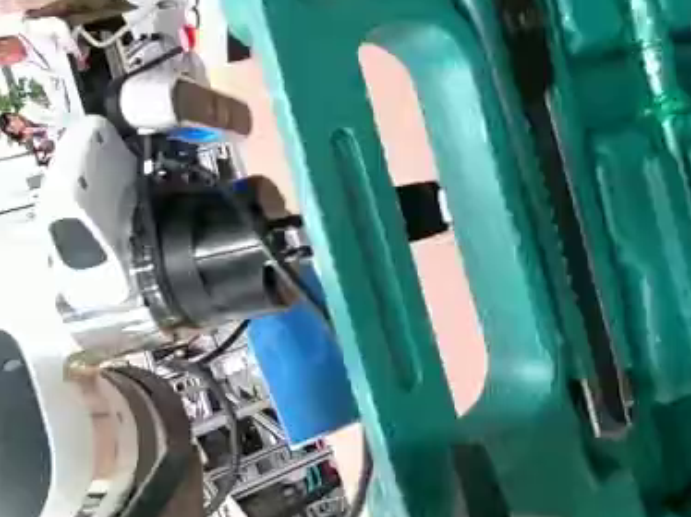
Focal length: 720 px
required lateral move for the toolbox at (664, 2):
Right
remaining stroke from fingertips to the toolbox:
1.8 in
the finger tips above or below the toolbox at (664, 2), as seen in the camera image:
Below
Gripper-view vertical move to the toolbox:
Up
